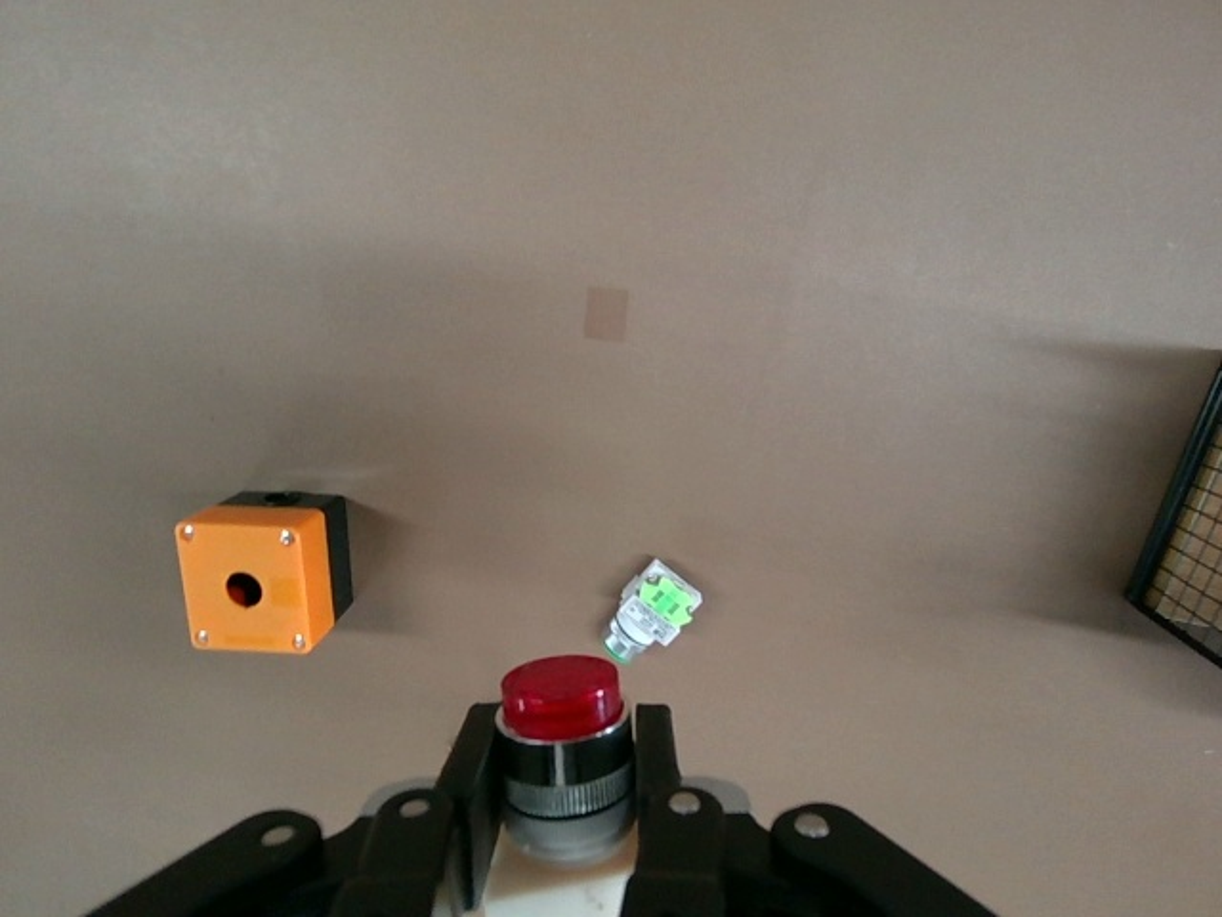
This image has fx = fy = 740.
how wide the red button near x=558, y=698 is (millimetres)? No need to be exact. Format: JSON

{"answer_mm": 22}

